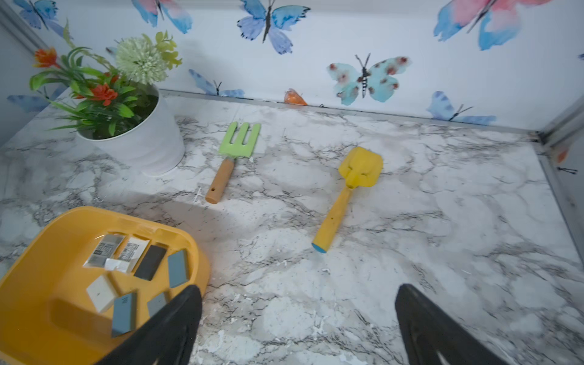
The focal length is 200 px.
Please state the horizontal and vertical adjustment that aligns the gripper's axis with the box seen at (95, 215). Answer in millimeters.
You'd move 305 millimeters to the left and 95 millimeters down.
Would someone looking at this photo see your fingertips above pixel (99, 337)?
Yes.
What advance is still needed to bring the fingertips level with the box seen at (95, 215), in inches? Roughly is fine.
About 8 inches, forward only.
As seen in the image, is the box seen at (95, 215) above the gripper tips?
Yes.
